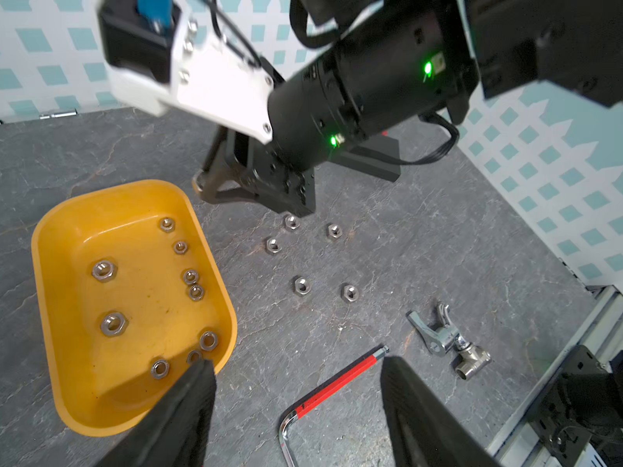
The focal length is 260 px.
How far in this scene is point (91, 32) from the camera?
376 mm

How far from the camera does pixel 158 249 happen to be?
0.36m

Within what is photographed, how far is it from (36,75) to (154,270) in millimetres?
358

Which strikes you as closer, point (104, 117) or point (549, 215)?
point (104, 117)

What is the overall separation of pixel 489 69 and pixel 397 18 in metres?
0.05

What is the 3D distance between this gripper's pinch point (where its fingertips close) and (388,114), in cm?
13.1

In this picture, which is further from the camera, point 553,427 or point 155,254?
point 553,427

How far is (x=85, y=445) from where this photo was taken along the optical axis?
254 millimetres

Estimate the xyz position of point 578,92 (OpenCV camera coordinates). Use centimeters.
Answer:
(10.5, -5.3, 11.0)

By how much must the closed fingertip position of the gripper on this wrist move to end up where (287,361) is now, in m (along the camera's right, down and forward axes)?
(-0.026, 0.108, 0.248)

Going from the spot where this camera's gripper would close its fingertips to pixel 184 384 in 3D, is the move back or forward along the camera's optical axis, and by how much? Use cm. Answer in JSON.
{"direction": "back", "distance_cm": 2.0}

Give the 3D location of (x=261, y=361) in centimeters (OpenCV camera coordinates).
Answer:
(-6.5, 15.3, 33.5)

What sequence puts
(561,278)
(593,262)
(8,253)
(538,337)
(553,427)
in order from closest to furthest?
(8,253)
(553,427)
(538,337)
(561,278)
(593,262)

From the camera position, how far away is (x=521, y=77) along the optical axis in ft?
0.37

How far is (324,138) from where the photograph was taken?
0.531ft

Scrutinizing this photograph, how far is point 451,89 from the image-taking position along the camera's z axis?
0.446ft

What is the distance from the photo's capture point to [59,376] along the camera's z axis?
0.728ft

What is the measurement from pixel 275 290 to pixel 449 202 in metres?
0.42

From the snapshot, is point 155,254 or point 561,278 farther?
point 561,278

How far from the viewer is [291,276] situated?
0.40 m

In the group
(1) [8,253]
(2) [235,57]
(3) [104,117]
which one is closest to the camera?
(2) [235,57]

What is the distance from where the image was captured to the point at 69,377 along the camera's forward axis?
23.5 cm

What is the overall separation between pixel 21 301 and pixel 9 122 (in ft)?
1.05

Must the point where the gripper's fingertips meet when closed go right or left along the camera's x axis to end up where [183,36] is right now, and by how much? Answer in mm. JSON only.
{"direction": "left", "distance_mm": 59}

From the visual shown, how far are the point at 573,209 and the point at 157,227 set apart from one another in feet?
2.72

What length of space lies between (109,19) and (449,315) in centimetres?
51.0

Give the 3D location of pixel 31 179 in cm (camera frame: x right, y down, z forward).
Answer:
(-41.0, -7.4, 35.1)
